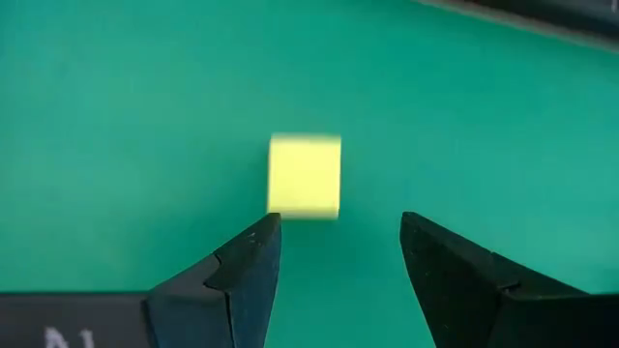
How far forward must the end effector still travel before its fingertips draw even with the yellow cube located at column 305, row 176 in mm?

Roughly 21 mm.

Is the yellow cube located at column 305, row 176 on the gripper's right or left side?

The answer is left.

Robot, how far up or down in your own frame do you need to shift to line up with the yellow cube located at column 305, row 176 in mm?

That's 13 mm up, gripper frame.

